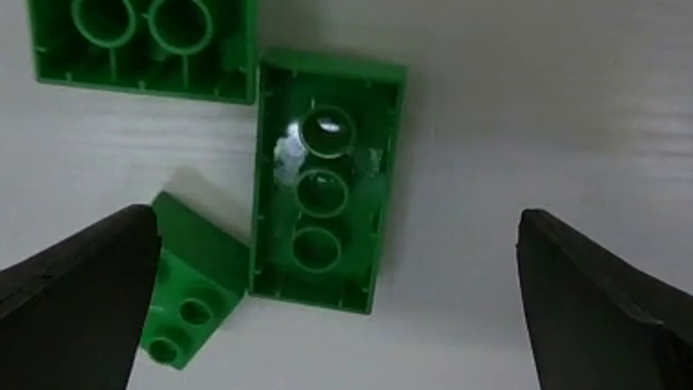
- Is the green lego at (329, 115) positioned on the right or on the left of the green brick at (203, 276), as seen in the image?
A. right
B. left
- A
- Hey, quick question: would the green lego at (329, 115) be too wide for the gripper if the fingers open to 6cm?
A. Yes
B. No
- B
- Considering only the image's vertical axis, to reach the green brick at (203, 276), which way does the green lego at (329, 115) need to move?
A. down
B. up
- A
